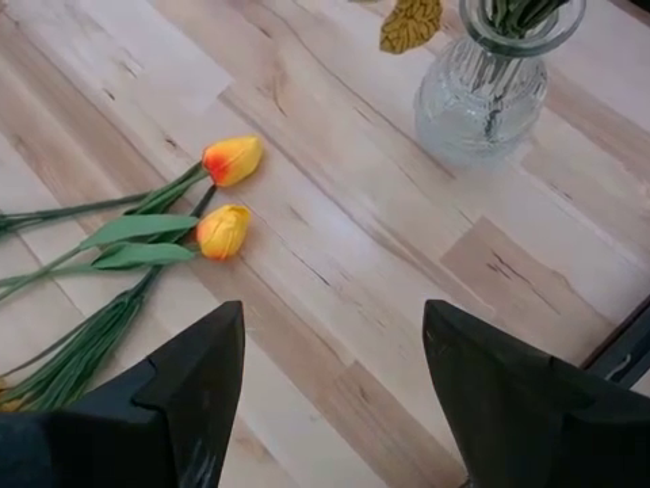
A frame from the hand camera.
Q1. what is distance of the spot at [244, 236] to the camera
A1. Maybe 32.7 centimeters.

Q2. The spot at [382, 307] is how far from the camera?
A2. About 30.7 centimeters from the camera.

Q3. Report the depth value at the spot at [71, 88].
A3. 36.8 centimeters.

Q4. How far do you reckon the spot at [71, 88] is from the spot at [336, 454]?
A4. It comes to 36.8 centimeters.

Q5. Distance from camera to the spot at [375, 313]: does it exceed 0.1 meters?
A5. yes

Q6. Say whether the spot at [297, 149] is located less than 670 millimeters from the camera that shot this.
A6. yes

